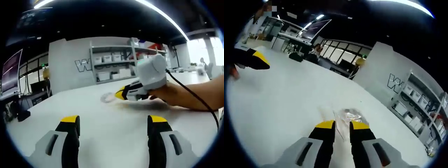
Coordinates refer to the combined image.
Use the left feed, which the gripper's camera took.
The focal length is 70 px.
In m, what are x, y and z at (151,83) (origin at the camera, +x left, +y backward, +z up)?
(-0.085, -0.152, 0.000)

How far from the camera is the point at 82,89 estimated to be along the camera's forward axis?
78.9cm

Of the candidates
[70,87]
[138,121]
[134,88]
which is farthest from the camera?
[70,87]

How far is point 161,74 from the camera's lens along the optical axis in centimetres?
13.5

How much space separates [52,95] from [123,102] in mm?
2798

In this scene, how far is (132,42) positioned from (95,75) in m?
1.995

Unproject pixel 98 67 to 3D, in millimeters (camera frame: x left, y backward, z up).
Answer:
(564, -2691, 610)

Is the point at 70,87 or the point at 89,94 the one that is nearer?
the point at 89,94

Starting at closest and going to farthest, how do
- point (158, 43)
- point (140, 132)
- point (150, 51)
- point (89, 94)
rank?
point (140, 132) → point (89, 94) → point (150, 51) → point (158, 43)

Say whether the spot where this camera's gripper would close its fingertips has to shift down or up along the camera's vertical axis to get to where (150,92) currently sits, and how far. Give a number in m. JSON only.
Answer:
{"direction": "up", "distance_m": 0.028}

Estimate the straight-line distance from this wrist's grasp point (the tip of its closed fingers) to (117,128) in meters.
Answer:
0.047

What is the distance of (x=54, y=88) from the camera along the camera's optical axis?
6.675ft

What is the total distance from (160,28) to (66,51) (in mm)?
4304

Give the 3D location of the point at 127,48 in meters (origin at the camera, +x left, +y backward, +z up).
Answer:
(-0.538, -2.650, 1.376)

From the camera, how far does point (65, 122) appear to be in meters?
0.074

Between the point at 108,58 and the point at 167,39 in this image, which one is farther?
the point at 167,39

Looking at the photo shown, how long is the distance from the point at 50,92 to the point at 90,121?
106.42 inches

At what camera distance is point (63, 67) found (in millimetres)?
2188

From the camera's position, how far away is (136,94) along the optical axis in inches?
7.58

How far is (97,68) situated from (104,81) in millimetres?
702

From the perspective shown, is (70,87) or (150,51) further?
(150,51)

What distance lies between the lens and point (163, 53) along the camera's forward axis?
3.260 m

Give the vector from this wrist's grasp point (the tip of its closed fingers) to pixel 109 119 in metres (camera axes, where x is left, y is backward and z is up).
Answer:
(0.009, -0.053, -0.042)

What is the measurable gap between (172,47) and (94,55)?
4.690 m

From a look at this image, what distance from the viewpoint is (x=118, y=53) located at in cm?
302.7

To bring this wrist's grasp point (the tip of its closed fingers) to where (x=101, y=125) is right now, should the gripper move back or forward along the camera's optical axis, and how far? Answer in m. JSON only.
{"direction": "forward", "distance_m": 0.032}

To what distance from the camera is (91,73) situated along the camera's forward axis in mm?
2640
